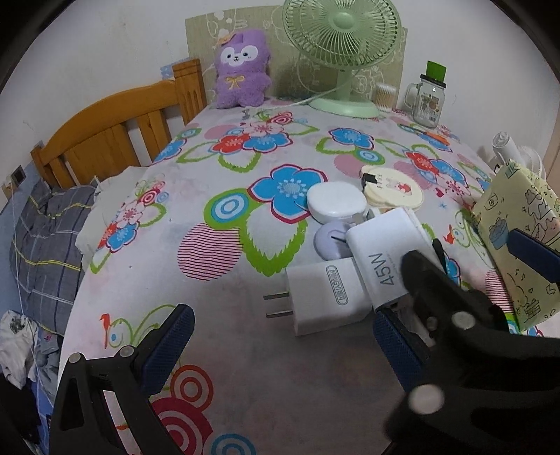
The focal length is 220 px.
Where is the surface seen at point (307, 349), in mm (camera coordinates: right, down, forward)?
(15, 65, 121)

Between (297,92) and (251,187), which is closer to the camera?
(251,187)

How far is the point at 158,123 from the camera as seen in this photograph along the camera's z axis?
1.609ft

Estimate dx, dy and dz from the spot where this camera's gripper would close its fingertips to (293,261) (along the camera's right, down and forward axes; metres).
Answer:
(0.008, -0.022, 0.031)

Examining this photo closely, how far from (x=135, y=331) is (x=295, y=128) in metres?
0.351

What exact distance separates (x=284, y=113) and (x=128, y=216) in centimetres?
34.7

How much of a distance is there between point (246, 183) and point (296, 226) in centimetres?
8.3

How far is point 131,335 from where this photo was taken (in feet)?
0.398

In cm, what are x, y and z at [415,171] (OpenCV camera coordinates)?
(18.7, -10.3, 24.9)

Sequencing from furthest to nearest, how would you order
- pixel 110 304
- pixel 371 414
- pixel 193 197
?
pixel 193 197
pixel 110 304
pixel 371 414

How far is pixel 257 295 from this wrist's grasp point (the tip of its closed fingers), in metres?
0.022

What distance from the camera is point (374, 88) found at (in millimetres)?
416

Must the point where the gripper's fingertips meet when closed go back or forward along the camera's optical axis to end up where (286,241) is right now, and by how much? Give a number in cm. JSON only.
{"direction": "forward", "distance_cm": 4.4}

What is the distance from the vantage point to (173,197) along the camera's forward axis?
0.215m

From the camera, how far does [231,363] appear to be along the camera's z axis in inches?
4.54

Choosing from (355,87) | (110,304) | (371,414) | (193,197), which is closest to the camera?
(371,414)

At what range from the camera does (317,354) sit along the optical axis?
0.119 metres

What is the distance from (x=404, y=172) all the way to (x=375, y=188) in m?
0.086

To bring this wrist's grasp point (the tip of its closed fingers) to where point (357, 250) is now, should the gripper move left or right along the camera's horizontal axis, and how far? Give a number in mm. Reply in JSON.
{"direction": "right", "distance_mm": 46}

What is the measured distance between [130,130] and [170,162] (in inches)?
19.32

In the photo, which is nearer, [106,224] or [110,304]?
[110,304]

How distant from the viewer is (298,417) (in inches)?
3.72

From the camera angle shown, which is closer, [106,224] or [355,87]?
[106,224]

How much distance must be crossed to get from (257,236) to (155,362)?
0.422ft

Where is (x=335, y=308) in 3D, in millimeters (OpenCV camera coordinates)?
(30, 36, 115)

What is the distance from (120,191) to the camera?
337mm

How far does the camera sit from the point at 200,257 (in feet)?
0.540
